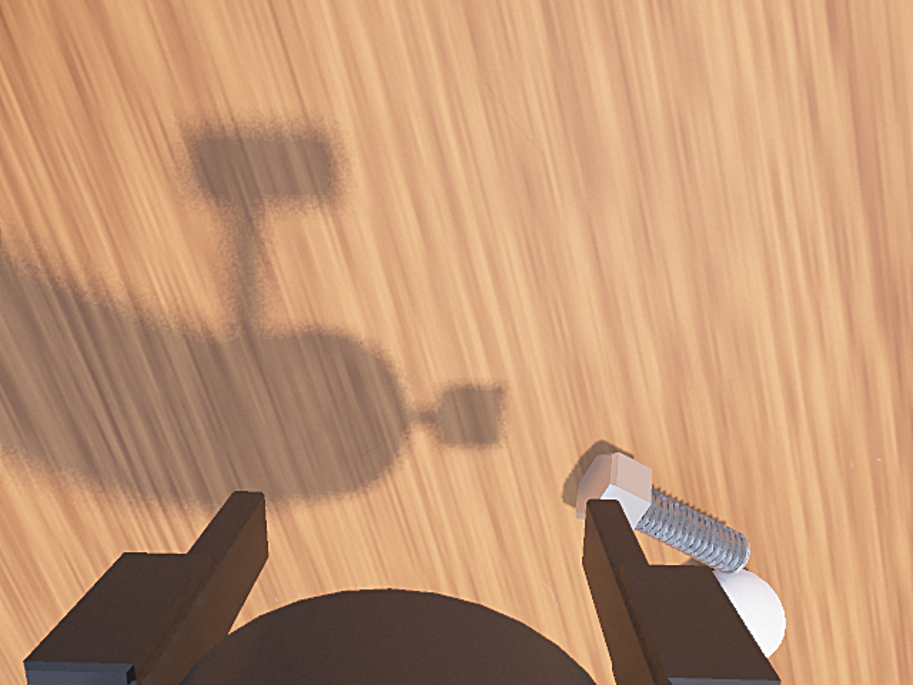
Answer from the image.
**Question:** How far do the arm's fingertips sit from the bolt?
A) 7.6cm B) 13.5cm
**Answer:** B) 13.5cm

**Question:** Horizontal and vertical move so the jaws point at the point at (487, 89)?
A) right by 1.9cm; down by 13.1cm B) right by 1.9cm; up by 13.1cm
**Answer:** B) right by 1.9cm; up by 13.1cm

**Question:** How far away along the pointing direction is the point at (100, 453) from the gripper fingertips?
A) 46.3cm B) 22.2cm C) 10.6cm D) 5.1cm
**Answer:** C) 10.6cm

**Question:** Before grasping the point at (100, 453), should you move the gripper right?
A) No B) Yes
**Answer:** A) No

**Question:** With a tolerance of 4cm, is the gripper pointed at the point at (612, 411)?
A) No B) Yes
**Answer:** A) No

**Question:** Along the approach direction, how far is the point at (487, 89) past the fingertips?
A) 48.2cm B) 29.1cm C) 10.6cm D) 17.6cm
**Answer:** C) 10.6cm

